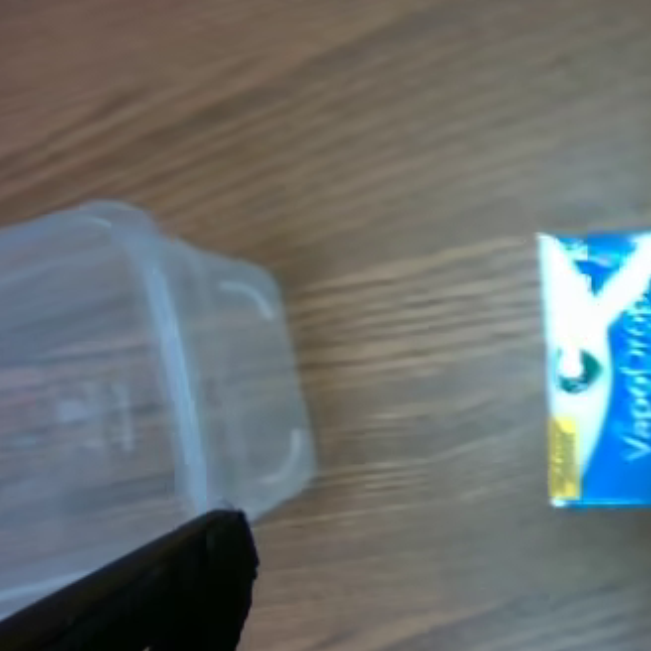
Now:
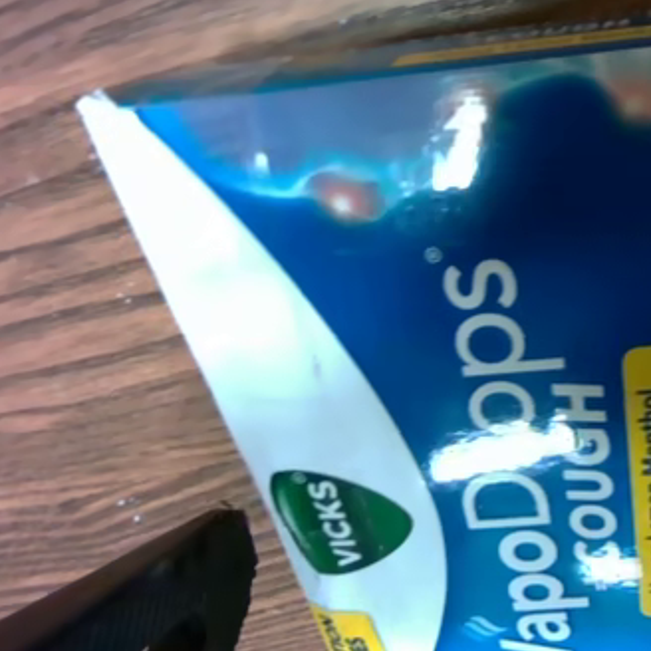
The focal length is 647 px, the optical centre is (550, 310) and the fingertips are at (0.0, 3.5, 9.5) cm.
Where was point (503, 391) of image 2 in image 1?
[639, 320]
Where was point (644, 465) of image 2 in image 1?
out of view
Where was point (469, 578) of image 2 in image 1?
[618, 399]
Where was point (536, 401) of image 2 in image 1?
[649, 324]
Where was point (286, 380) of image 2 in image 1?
[576, 312]
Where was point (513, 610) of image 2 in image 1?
[632, 417]
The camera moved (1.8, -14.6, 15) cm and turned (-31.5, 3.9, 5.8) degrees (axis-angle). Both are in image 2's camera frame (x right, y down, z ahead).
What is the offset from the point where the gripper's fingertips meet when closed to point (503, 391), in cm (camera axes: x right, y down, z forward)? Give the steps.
In image 1: (639, 320)
Lens distortion: small
Corrected for the turn = (639, 320) rotated by (31.5, -3.9, -5.8) degrees = (585, -80)
Parallax in y = -80 - 391 = -471 px
Pixels from centre = -80 - 310 = -390 px
Depth = (focal length * move down - pixels from centre * move ahead) / parallax = (647 * (-14.6) - (-390) * 15) / (-471) = (-9446.2 - (-5850)) / (-471) = -3596.2 / (-471) = 7.6 cm
Right of the camera = (x - centre x) * depth / focal length = (503 - 550) * 7.6 / 647 = -0.6 cm
Down from the camera = (y - centre y) * depth / focal length = (391 - 310) * 7.6 / 647 = 1.0 cm
Offset = (right, down, depth) - fingertips = (-0.6, 1.0, 7.6) - (0.0, 3.5, 9.5) = (-0.6, -2.5, -1.9) cm
If I closed now, would that point be between the fingertips? no
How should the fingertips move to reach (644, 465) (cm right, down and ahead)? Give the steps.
In image 1: out of view, so can't triangulate
Depth by eye ~ 8.2 cm
Right of the camera = (x - centre x) * depth / focal length = (644 - 550) * 8.2 / 647 = 1.2 cm
Down from the camera = (y - centre y) * depth / focal length = (465 - 310) * 8.2 / 647 = 2.0 cm
Offset = (right, down, depth) - fingertips = (1.2, 2.0, 8.2) - (0.0, 3.5, 9.5) = (1.2, -1.5, -1.3) cm
If I closed now, would that point be between the fingertips? no
